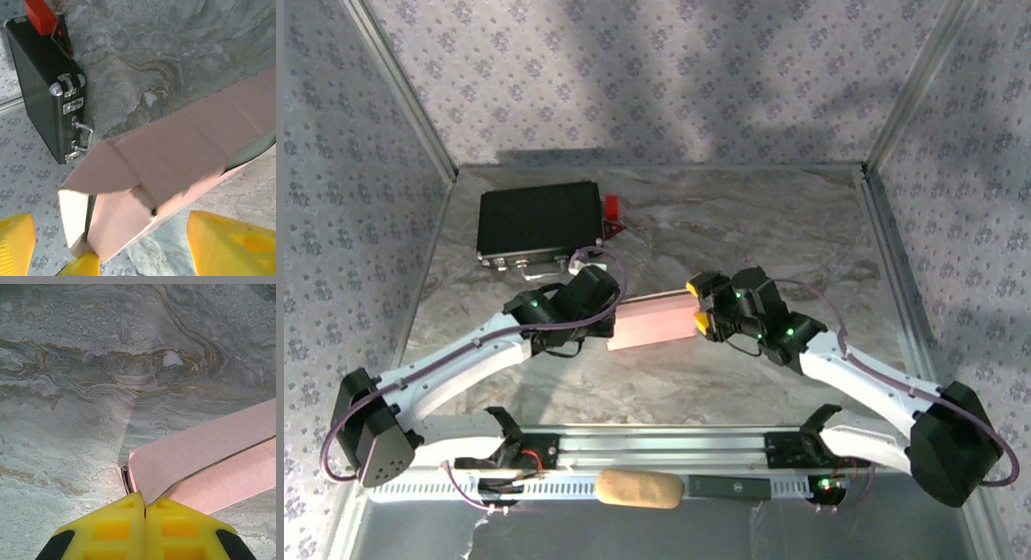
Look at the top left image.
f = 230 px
Figure out the distance from the fingertips to the black case at (x=42, y=86). Answer in cm.

34

